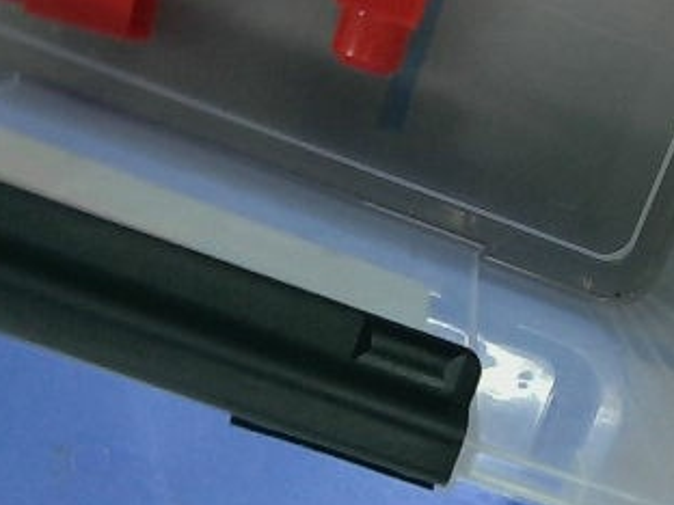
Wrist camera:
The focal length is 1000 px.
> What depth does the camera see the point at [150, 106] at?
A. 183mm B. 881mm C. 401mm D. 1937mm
C.
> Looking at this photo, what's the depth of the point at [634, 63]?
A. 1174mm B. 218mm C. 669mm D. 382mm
D.
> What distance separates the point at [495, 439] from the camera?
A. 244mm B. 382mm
A.
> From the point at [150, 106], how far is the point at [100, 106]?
19mm
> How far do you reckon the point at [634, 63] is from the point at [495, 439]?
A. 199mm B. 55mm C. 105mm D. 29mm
A.
